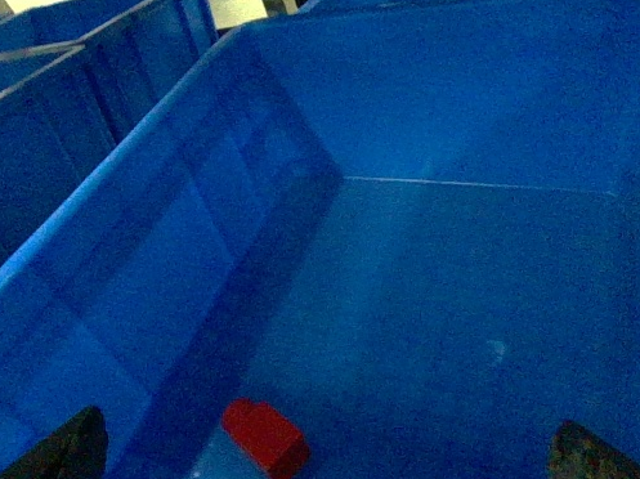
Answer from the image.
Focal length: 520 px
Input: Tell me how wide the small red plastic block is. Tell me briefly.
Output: About 3.3 cm, judging by the image.
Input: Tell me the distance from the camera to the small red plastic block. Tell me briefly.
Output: Maybe 33.1 cm.
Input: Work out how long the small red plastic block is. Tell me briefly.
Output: Roughly 6.4 cm.
